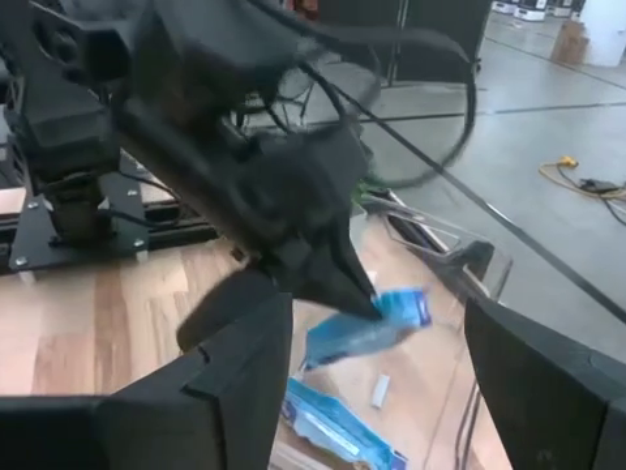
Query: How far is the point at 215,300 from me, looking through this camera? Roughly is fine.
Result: 23 centimeters or so.
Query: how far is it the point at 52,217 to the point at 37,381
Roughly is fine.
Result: Close to 17 centimeters.
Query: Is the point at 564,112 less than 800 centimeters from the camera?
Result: yes
